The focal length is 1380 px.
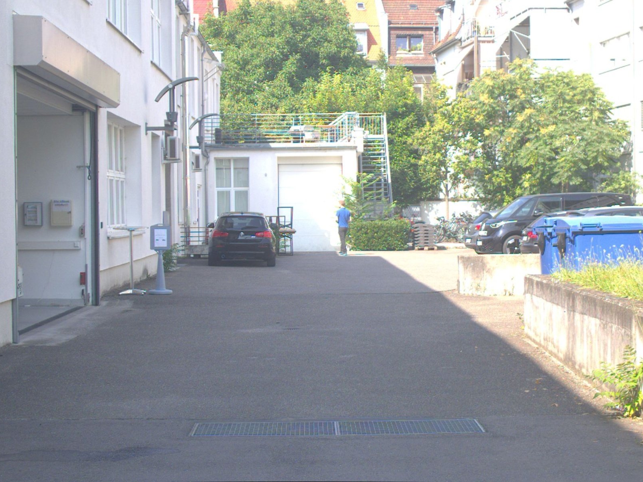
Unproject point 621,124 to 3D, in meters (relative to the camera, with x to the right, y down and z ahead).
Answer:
(12.60, -4.89, 58.15)

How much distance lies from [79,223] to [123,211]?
13.8 ft

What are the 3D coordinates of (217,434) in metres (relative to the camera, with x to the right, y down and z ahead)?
(-0.74, 1.37, 9.86)

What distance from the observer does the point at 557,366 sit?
1314cm

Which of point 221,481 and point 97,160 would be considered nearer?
point 221,481

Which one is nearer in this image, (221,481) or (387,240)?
(221,481)

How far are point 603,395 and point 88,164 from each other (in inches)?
494

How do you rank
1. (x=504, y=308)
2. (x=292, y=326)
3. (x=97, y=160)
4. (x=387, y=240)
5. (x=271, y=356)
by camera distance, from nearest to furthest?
(x=271, y=356), (x=292, y=326), (x=504, y=308), (x=97, y=160), (x=387, y=240)

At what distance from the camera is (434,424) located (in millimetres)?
10271

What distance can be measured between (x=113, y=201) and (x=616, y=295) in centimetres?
1220

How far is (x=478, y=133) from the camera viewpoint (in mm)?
58736

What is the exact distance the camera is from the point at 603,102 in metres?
57.8

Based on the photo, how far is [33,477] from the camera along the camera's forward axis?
823 cm

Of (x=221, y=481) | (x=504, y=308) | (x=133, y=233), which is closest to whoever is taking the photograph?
(x=221, y=481)

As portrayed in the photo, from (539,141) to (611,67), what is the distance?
317 inches

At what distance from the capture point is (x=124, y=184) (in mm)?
26254

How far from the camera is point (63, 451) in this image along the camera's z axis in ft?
29.9

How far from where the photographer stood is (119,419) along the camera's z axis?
10.4 metres

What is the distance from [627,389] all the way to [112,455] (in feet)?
12.4

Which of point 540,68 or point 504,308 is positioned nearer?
point 504,308

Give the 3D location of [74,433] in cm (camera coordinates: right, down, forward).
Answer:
(-175, 135, 971)

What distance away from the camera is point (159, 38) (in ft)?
95.0

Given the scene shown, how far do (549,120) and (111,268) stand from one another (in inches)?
1451
